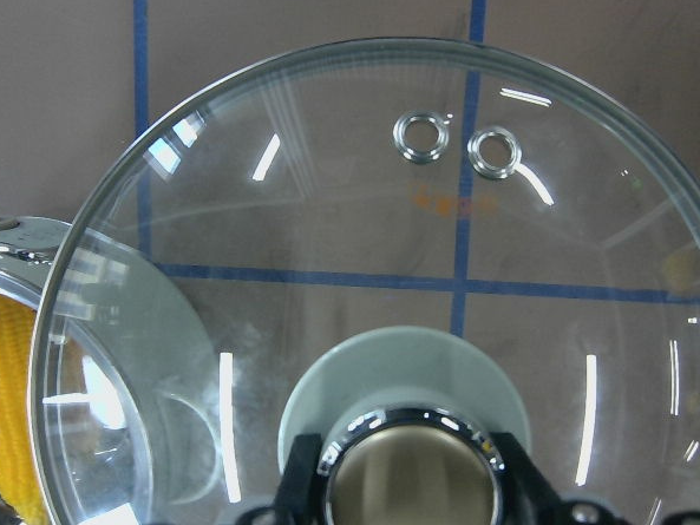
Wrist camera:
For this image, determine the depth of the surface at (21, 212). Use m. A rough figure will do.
0.43 m
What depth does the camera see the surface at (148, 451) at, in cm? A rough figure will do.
22 cm
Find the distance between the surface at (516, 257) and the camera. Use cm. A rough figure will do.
39 cm
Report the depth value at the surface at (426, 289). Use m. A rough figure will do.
0.41 m
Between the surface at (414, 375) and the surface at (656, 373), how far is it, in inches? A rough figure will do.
11 in
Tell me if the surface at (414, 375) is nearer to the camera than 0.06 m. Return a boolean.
False
